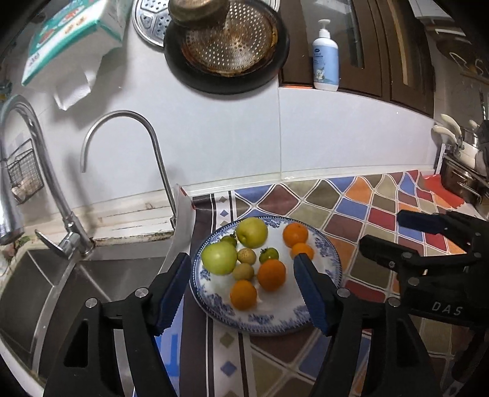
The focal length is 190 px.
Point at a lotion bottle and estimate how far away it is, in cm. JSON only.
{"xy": [325, 58], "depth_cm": 28.1}
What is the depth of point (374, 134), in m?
0.38
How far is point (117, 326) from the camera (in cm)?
5.8
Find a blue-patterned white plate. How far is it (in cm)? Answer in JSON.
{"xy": [275, 321], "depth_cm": 18.4}
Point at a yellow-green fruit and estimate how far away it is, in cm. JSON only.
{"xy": [252, 232], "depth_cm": 27.9}
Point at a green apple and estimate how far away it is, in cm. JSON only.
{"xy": [219, 259], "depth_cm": 23.9}
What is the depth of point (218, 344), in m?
0.17
